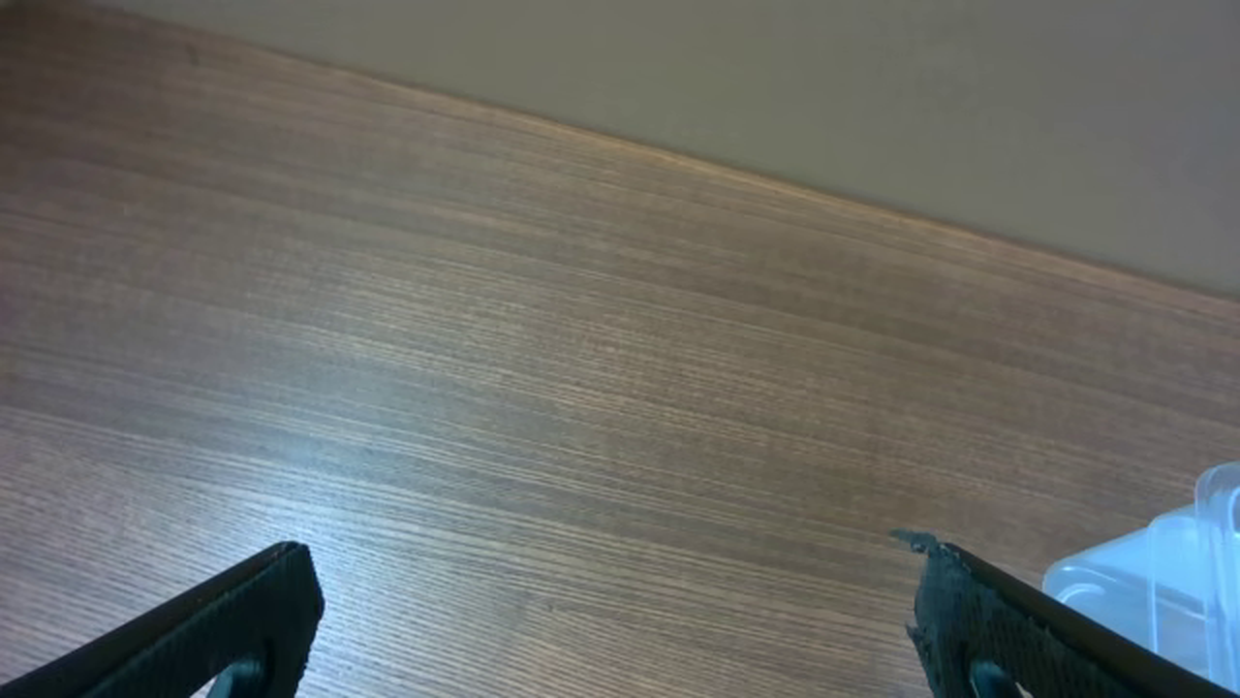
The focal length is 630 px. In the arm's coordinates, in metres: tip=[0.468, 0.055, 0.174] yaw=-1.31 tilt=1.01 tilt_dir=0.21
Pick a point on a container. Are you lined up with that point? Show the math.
Container: pixel (1151, 582)
Spot straight below the gripper: (580, 675)
Gap right in the image ~ 0.254 m
Gap up in the image ~ 0.038 m
Image right, in the arm's axes = (cos(yaw), sin(yaw)) = (cos(-1.31), sin(-1.31)) = (0.258, -0.966)
Image up, in the arm's axes = (-sin(yaw), cos(yaw)) = (0.966, 0.258)
Move = gap right * image right + gap up * image up = 0.254 * (0.258, -0.966) + 0.038 * (0.966, 0.258) = (0.102, -0.236) m
Target = tip + move = (0.468, 0.055) + (0.102, -0.236) = (0.570, -0.181) m
Distance to move = sqrt(0.102**2 + (-0.236)**2) = 0.257 m
Lined up (within 0.02 m)? 0.257 >= 0.02, so no
